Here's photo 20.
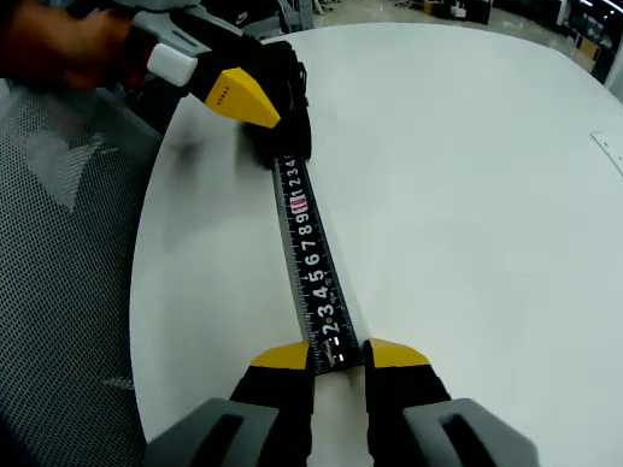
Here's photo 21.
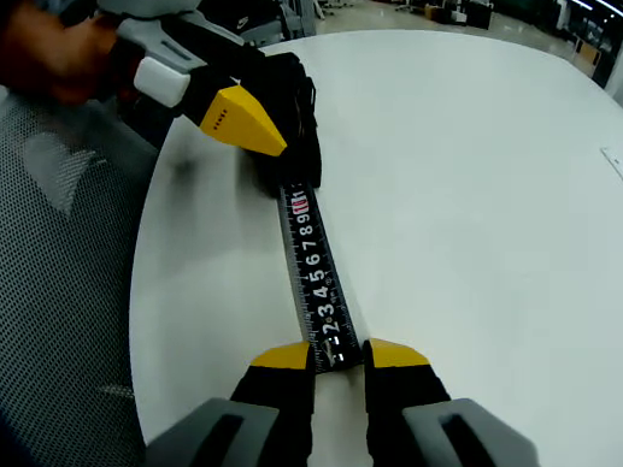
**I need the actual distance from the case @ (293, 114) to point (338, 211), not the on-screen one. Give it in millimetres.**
About 71mm.

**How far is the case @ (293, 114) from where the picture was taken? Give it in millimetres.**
About 140mm from the camera.

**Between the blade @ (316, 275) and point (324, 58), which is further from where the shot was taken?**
Point (324, 58), I'd say.

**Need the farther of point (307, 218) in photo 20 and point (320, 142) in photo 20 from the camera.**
Point (320, 142) in photo 20 is further away.

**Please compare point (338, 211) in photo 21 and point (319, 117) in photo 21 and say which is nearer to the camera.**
Point (338, 211) in photo 21 is closest.

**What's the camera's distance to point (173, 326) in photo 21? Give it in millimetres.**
It's 146mm away.

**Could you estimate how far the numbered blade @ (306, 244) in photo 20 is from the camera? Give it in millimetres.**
143mm from the camera.

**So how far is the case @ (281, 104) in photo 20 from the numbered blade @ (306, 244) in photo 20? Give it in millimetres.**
I'd say 97mm.

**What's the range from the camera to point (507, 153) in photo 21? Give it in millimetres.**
About 180mm from the camera.

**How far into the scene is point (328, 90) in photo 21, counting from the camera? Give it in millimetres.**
Maybe 263mm.

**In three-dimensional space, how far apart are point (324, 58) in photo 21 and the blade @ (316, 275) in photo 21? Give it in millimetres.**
Roughly 348mm in a straight line.

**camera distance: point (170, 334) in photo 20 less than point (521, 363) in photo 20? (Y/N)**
N.

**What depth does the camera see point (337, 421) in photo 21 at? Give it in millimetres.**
The camera is 106mm from point (337, 421) in photo 21.

